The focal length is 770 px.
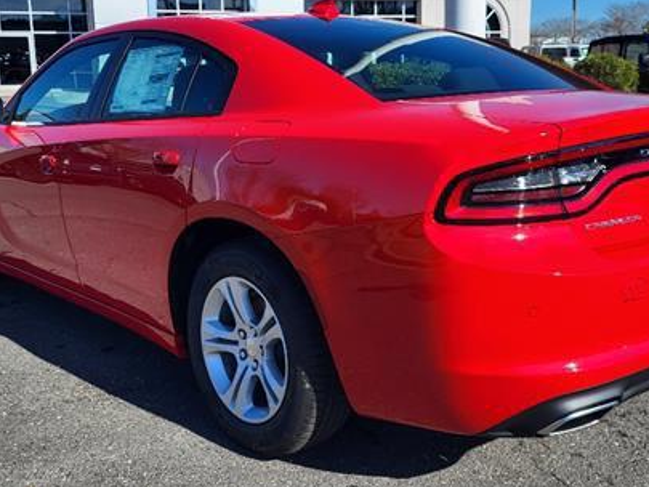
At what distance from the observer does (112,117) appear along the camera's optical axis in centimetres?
336

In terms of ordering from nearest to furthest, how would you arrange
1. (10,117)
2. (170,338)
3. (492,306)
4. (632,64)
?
1. (492,306)
2. (170,338)
3. (10,117)
4. (632,64)

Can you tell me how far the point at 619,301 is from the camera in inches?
83.5

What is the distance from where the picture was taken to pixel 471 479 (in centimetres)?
264

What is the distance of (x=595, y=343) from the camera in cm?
211

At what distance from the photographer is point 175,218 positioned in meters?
2.86

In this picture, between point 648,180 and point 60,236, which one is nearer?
point 648,180

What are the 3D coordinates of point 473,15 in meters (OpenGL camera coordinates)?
(2.90, 4.44, -14.94)

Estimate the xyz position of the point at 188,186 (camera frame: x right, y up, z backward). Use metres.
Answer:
(-0.49, 0.20, -2.77)

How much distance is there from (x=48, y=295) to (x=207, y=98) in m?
2.43

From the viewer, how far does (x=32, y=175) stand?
3.79m

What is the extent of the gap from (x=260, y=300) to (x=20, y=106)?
2.38m

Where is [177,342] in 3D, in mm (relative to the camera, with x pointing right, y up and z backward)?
(-587, -392, -3097)

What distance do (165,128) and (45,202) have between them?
1.09 m

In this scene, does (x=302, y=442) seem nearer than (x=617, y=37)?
Yes

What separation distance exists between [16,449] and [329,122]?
5.63ft

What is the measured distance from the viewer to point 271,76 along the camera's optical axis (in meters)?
2.76

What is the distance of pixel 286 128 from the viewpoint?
98.8 inches

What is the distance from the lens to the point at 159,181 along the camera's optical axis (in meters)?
2.91

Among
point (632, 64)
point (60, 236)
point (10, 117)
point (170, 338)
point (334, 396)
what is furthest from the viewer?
point (632, 64)

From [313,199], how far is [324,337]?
1.50 ft

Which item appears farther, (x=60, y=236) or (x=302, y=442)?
(x=60, y=236)

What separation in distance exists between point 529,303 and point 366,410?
2.12 feet
